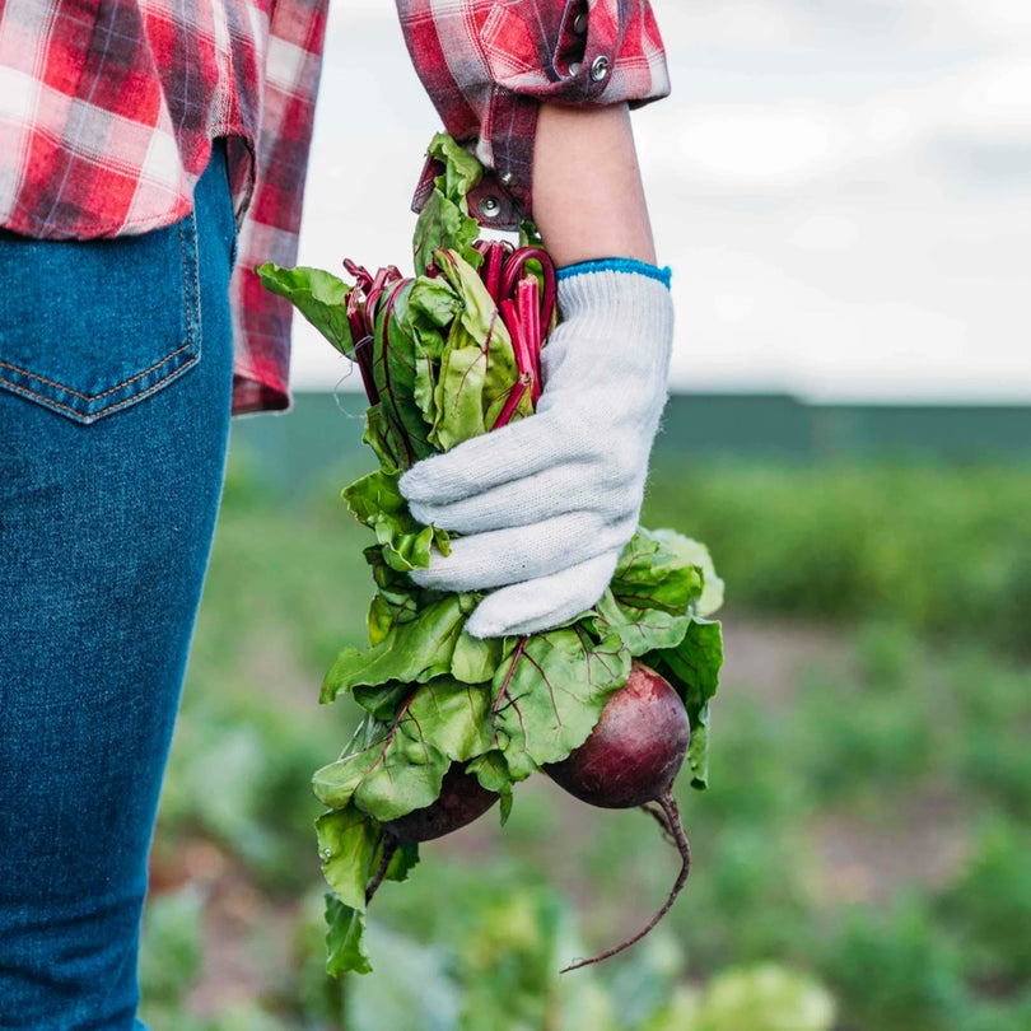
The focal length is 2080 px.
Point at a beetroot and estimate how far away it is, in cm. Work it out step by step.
Location: (634, 769)
Edge pixels: (626, 947), (637, 662)
Apparent size = sqrt((637 - 626)**2 + (947 - 662)**2) = 285 px
Real size ~ 15.9 cm
Distance from the camera = focal length * real size / apparent size = 2080 * 15.9 / 285 = 116.0 cm
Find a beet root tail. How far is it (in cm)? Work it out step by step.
Location: (679, 883)
Edge pixels: (597, 962), (671, 788)
Apparent size = sqrt((671 - 597)**2 + (962 - 788)**2) = 189 px
Real size ~ 11.2 cm
Distance from the camera = focal length * real size / apparent size = 2080 * 11.2 / 189 = 123.3 cm
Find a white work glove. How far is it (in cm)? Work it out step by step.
Location: (558, 461)
Edge pixels: (474, 634), (652, 267)
Apparent size = sqrt((652 - 474)**2 + (634 - 267)**2) = 408 px
Real size ~ 21.7 cm
Distance from the camera = focal length * real size / apparent size = 2080 * 21.7 / 408 = 110.6 cm
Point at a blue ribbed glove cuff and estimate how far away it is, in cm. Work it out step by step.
Location: (617, 267)
Edge pixels: (559, 269), (672, 273)
Apparent size = sqrt((672 - 559)**2 + (273 - 269)**2) = 113 px
Real size ~ 6.2 cm
Distance from the camera = focal length * real size / apparent size = 2080 * 6.2 / 113 = 114.1 cm
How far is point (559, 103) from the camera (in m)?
1.14
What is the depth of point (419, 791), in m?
1.15
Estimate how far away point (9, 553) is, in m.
0.99
